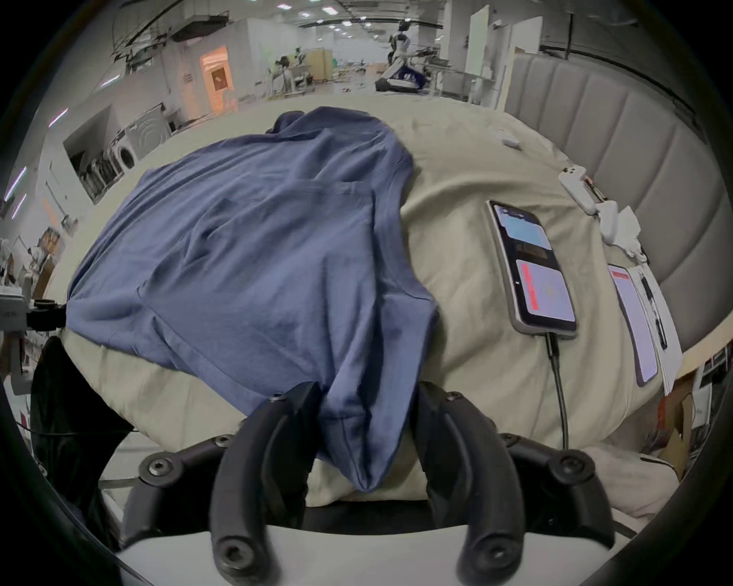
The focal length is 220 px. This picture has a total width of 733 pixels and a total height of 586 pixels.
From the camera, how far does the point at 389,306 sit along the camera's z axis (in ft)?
0.59

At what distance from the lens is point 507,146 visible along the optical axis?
0.33 m

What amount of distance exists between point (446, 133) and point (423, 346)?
39.9cm

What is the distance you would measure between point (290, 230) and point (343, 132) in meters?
0.20

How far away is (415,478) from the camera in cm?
8.9

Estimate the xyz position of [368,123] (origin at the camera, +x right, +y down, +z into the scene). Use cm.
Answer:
(0.3, -29.9, 30.4)

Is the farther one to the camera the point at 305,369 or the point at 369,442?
the point at 305,369

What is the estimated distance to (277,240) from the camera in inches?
8.81

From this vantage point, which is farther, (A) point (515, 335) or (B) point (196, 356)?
(B) point (196, 356)

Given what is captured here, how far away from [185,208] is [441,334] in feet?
1.35

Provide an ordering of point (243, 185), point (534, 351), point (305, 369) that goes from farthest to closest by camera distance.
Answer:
point (243, 185)
point (305, 369)
point (534, 351)

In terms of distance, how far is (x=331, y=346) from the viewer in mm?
163

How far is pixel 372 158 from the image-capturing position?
230 millimetres

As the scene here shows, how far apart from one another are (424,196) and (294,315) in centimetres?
16.7

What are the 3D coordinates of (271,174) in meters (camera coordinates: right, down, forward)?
(-0.118, -0.148, 0.227)

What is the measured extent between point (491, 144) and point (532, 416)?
0.46m

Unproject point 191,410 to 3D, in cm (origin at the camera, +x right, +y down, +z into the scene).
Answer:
(-12.0, 8.0, 10.1)

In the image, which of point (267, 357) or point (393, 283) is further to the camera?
point (393, 283)

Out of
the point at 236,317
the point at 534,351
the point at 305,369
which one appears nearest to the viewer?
the point at 534,351

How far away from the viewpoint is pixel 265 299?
0.609ft

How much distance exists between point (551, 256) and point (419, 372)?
17.3cm

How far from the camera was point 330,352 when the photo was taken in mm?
160

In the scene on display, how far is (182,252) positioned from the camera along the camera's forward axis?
0.724 ft
